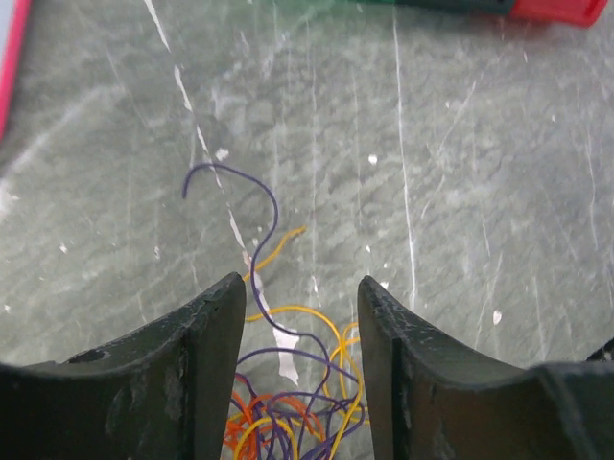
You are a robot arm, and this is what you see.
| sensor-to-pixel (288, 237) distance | 27.3 cm. |
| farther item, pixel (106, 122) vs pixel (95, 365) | Pixel (106, 122). |
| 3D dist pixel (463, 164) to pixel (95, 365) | 33.1 cm. |
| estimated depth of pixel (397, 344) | 8.6 cm. |
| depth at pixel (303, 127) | 29.4 cm. |
